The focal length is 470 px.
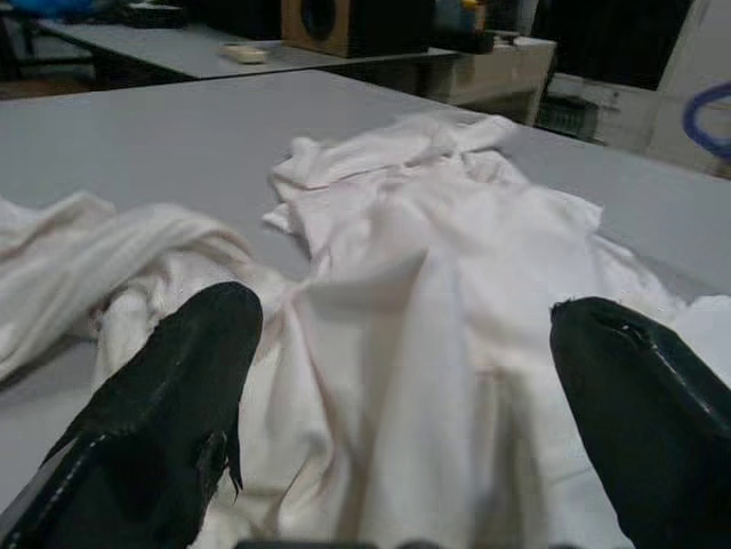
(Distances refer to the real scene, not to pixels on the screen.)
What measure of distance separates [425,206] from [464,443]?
0.10 meters

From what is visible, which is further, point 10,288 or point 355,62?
point 355,62

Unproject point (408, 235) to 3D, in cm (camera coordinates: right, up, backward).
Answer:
(1.4, 1.5, -15.8)

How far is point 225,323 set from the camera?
0.08m

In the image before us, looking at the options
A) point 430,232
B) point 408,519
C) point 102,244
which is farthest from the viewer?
point 102,244

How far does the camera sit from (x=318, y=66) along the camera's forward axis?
0.82 metres

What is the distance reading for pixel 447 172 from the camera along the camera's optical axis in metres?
0.39

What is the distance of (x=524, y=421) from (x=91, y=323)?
0.18 metres

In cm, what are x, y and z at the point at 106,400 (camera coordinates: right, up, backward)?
(-3.5, -1.6, -6.1)

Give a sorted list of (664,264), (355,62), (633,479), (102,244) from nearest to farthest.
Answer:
(633,479) → (102,244) → (664,264) → (355,62)

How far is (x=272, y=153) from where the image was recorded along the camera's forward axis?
43.2cm

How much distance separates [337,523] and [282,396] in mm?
36

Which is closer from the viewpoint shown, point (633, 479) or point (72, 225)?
point (633, 479)

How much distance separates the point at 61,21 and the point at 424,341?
135.2 centimetres

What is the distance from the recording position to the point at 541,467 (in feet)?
0.35

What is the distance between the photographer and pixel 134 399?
0.202ft

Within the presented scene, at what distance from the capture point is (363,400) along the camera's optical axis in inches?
4.63

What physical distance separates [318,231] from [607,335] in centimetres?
21.9

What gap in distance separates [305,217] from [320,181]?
7.4 cm

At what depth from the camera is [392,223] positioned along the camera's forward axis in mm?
167

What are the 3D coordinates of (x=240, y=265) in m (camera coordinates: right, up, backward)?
(-0.057, 0.006, -0.207)

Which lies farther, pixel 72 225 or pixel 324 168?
pixel 324 168

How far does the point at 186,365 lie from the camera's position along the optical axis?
68 mm
